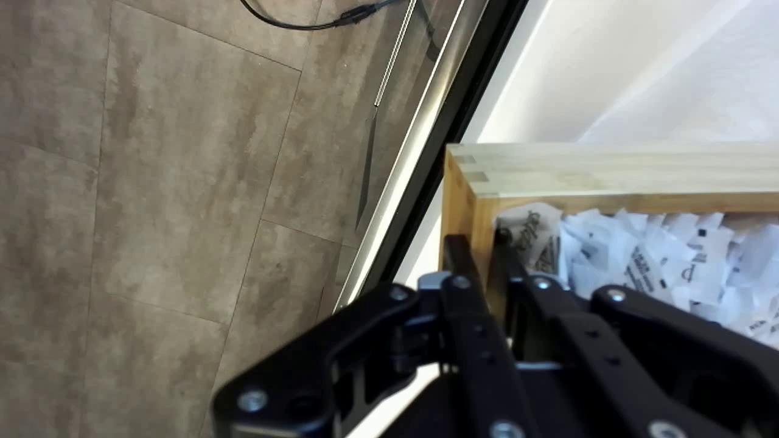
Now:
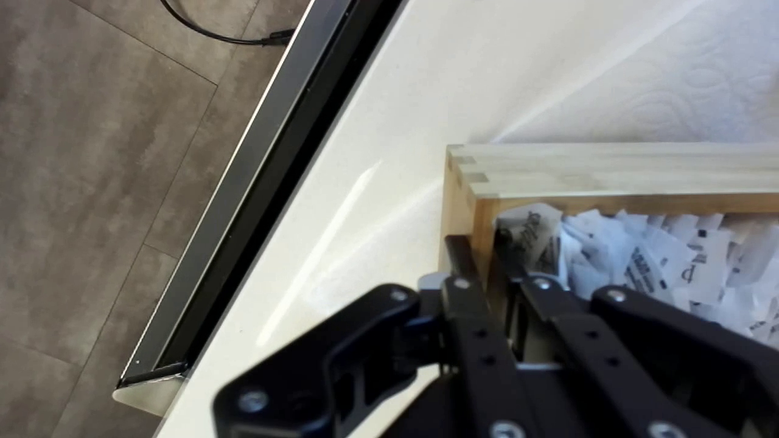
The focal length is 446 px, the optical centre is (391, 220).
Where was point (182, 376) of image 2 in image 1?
hidden
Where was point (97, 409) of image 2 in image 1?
[245, 357]
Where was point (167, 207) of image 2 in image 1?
[275, 185]
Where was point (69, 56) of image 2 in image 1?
[177, 69]
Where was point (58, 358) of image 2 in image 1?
[209, 319]
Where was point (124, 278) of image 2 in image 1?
[250, 249]
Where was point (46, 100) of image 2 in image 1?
[166, 111]
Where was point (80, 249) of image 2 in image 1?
[212, 230]
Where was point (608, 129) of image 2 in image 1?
[677, 104]
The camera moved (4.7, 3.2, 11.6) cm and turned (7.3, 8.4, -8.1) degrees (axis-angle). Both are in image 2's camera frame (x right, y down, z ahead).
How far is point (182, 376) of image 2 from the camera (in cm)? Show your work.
Match in image 1: hidden, so can't triangulate
Depth by eye ≈ 32.3 cm
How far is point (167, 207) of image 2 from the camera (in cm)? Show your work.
Match in image 1: (275, 185)
Lens distortion: small
With the camera's turn undone = (275, 185) rotated by (-7.3, -8.4, 8.1) degrees = (205, 220)
Disparity in x = 205 - 167 = 38 px
Pixels from centre = 205 - 391 = -186 px
Depth = (focal length × move right - pixels from centre × move ahead) / disparity = (446 × 4.7 - (-186) × 11.6) / 38 = (2096.2 - (-2157.6)) / 38 = 4253.8 / 38 = 111.9 cm
